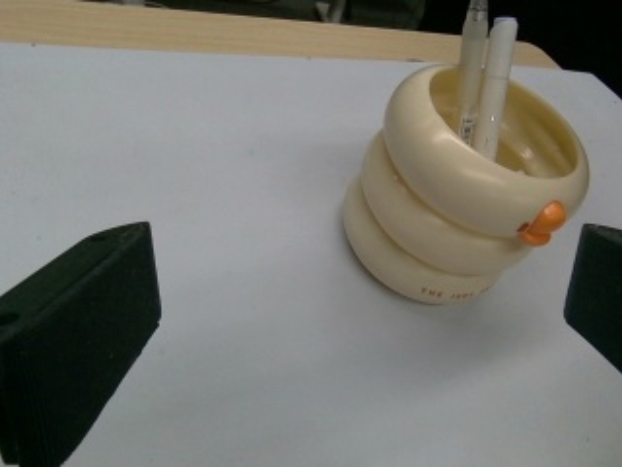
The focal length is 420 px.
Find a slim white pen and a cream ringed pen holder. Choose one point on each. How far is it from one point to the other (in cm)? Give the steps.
Slim white pen: pixel (504, 30), depth ≈ 19.0 cm
Cream ringed pen holder: pixel (449, 211), depth ≈ 18.1 cm
Offset across the image ≈ 8.7 cm
Depth offset = 19.0 - 18.1 = 0.9 cm
Straight-line distance = √(offset across the image² + depth offset²) = √(8.7² + 0.9²) = 8.7 cm
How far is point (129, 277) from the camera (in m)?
0.078
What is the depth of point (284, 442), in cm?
17.8
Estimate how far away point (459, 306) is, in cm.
24.8
